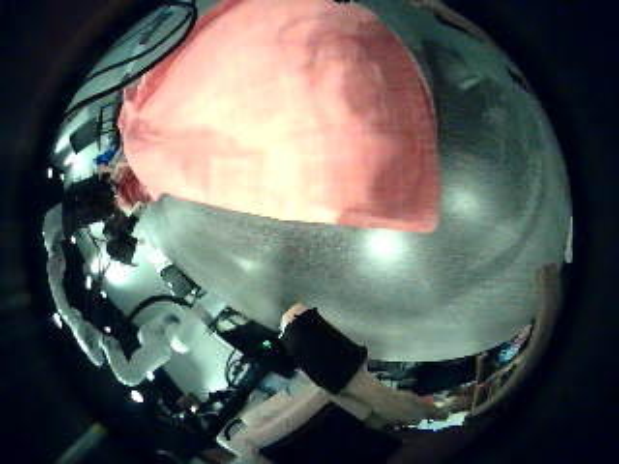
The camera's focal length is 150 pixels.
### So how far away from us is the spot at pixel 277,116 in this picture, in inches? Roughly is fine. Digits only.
3

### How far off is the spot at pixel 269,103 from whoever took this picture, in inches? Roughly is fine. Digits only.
3

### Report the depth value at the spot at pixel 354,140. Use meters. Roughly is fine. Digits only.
0.07

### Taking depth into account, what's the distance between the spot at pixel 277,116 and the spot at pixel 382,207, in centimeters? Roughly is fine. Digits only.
9

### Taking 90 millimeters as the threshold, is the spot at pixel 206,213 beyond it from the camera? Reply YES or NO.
YES

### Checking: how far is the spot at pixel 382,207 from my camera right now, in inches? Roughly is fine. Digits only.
3

